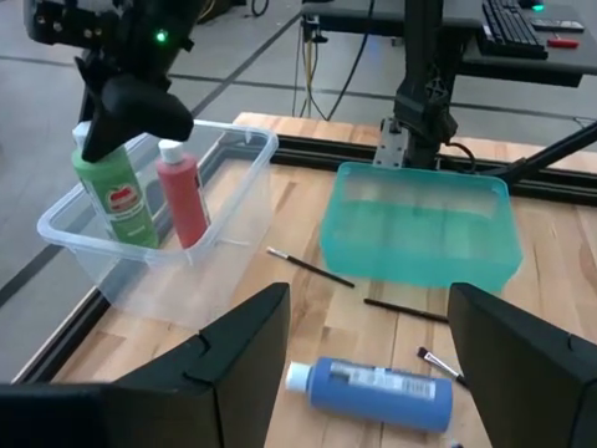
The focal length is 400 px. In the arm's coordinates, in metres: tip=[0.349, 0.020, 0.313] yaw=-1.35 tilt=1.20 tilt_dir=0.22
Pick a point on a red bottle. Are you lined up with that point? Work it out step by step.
Red bottle: pixel (180, 196)
Spot straight below the gripper: below the picture
Gap right in the picture ≈ -0.202 m
Gap up in the picture ≈ 0.327 m
Picture right, in the arm's axes = (cos(yaw), sin(yaw)) = (cos(-1.35), sin(-1.35)) = (0.219, -0.976)
Picture up, in the arm's axes = (-sin(yaw), cos(yaw)) = (0.976, 0.219)
Move = gap right × picture right + gap up × picture up = -0.202 × (0.219, -0.976) + 0.327 × (0.976, 0.219) = (0.275, 0.269) m
Target = tip + move = (0.349, 0.020) + (0.275, 0.269) = (0.624, 0.289) m
Distance to move = √(0.275² + 0.269²) = 0.385 m
Lined up (within 0.02 m)? 0.385 ≥ 0.02, so no
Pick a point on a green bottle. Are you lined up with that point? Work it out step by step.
Green bottle: pixel (118, 191)
Spot straight below the gripper: below the picture
Gap right in the picture ≈ -0.233 m
Gap up in the picture ≈ 0.262 m
Picture right, in the arm's axes = (cos(yaw), sin(yaw)) = (cos(-1.35), sin(-1.35)) = (0.219, -0.976)
Picture up, in the arm's axes = (-sin(yaw), cos(yaw)) = (0.976, 0.219)
Move = gap right × picture right + gap up × picture up = -0.233 × (0.219, -0.976) + 0.262 × (0.976, 0.219) = (0.205, 0.285) m
Target = tip + move = (0.349, 0.020) + (0.205, 0.285) = (0.554, 0.305) m
Distance to move = √(0.205² + 0.285²) = 0.351 m
Lined up (within 0.02 m)? 0.351 ≥ 0.02, so no
